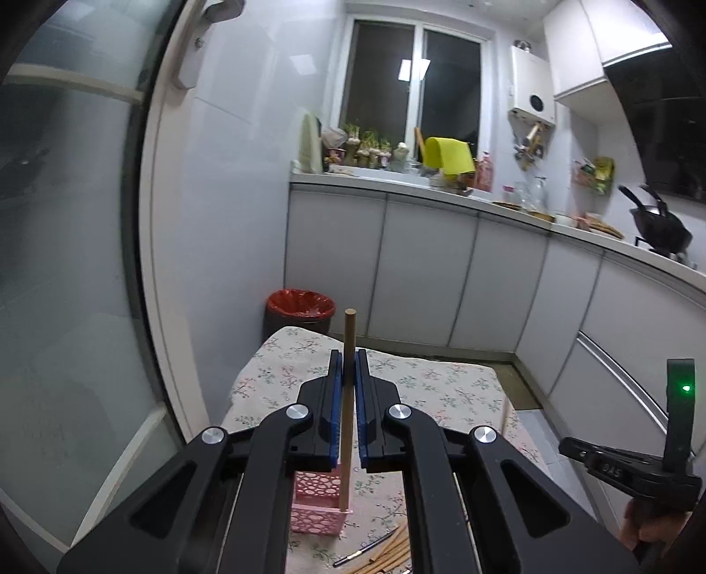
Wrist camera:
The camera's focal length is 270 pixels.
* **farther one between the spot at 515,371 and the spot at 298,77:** the spot at 515,371
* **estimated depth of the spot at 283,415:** 77 millimetres
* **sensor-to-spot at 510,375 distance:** 1154 millimetres
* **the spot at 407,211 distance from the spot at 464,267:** 344 millimetres
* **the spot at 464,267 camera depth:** 1092 millimetres
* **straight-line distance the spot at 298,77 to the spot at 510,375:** 1664 millimetres
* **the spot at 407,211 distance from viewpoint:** 1039 millimetres
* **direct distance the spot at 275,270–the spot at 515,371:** 1270 millimetres
